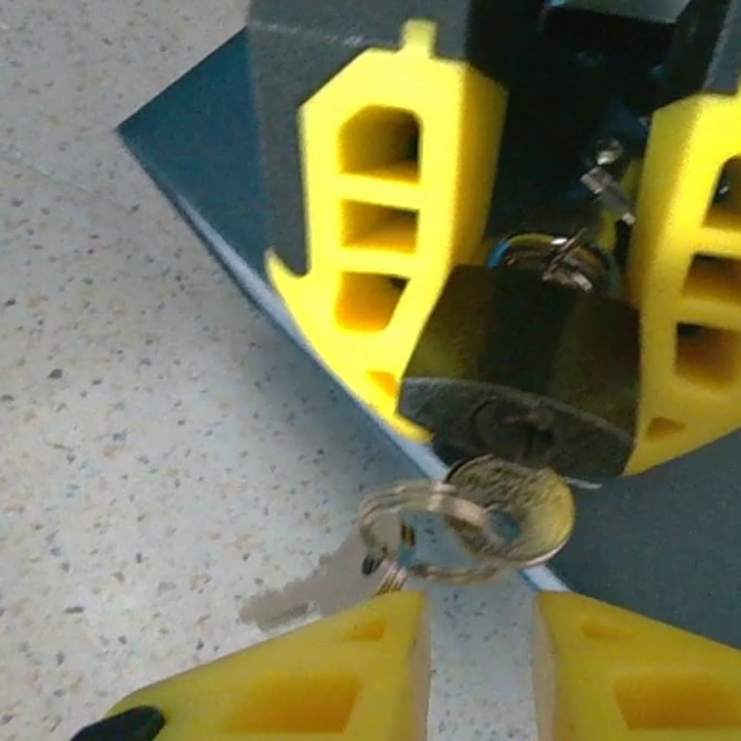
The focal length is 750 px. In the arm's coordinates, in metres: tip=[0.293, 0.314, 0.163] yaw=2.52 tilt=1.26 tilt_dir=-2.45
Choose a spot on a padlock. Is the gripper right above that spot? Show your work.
Padlock: at (525, 362)
Where the gripper would land: below the image
Offset right in the image: about -0.006 m
Offset up in the image: about 0.028 m
Image right, in the arm's axes = (cos(yaw), sin(yaw)) = (cos(2.52), sin(2.52)) = (-0.813, 0.582)
Image up, in the arm's axes = (-sin(yaw), cos(yaw)) = (-0.582, -0.813)
Move = offset right * image right + offset up * image up = -0.006 * (-0.813, 0.582) + 0.028 * (-0.582, -0.813) = (-0.011, -0.026) m
Goal = tip + move = (0.293, 0.314) + (-0.011, -0.026) = (0.282, 0.288) m
Distance to move = sqrt((-0.011)^2 + (-0.026)^2) = 0.028 m
Lined up (within 0.02 m)? 0.028 >= 0.02, so no
